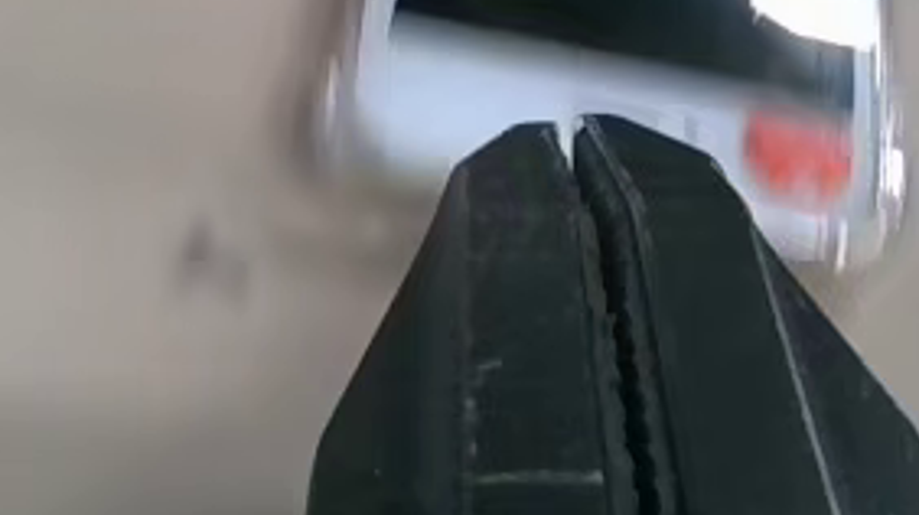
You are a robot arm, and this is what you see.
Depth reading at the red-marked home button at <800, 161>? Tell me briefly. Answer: The range from the camera to the red-marked home button at <800, 161> is 0.127 metres.
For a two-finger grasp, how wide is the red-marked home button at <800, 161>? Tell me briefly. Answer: To fit around the red-marked home button at <800, 161>, the fingers should spread 0.011 metres.
